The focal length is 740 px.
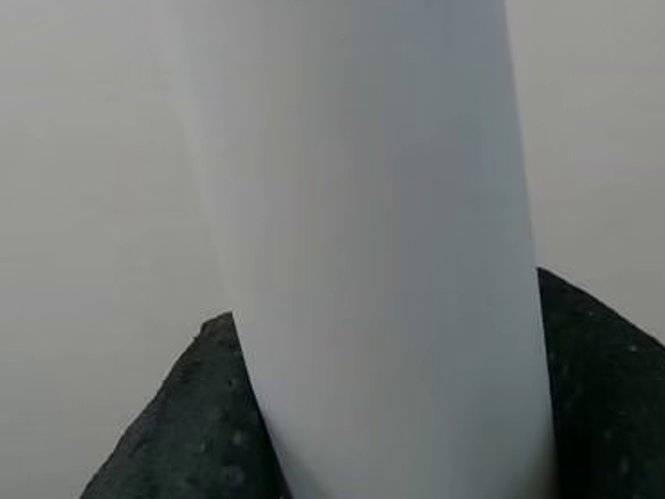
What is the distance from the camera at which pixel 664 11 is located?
14.51 inches

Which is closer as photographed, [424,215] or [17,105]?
[424,215]

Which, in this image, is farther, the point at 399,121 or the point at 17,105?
the point at 17,105

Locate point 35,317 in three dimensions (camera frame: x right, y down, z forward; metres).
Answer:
(-0.189, 0.043, 0.469)

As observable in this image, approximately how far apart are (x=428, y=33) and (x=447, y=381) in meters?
0.029

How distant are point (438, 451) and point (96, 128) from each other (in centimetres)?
39.1

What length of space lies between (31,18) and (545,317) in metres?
0.387

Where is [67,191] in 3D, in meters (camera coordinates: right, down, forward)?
(-0.155, -0.034, 0.433)

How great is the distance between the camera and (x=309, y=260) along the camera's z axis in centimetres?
6.1

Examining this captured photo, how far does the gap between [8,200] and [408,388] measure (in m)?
0.428

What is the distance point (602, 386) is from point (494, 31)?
0.110 ft

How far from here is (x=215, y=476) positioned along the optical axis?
0.062m

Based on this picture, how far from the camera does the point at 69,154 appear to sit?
424 millimetres

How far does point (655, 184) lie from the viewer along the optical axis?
1.320ft

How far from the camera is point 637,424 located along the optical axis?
6.2 centimetres

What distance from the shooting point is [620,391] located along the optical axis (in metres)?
0.065

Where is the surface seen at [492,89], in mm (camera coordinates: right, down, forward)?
(13, -13, 61)

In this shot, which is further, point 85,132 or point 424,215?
point 85,132

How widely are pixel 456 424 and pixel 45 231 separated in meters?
0.424

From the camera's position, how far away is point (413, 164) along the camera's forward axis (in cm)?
5.9

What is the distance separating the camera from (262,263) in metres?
0.063
